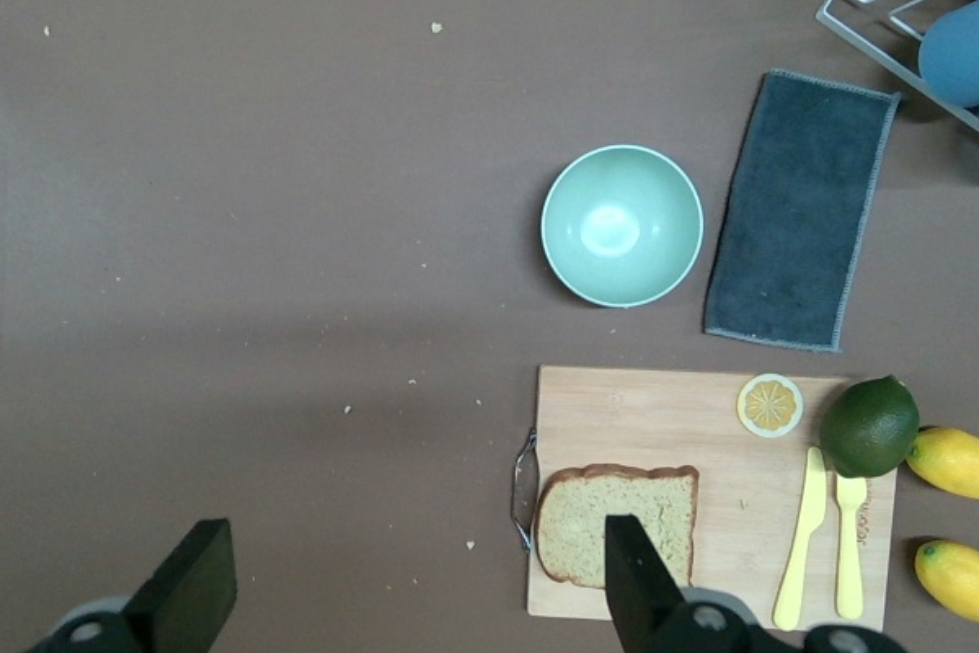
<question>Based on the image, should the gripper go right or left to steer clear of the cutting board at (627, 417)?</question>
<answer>Left</answer>
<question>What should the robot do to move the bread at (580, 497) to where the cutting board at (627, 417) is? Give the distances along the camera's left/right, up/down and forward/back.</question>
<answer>Right by 1.8 inches, up by 2.7 inches, forward by 0.5 inches</answer>
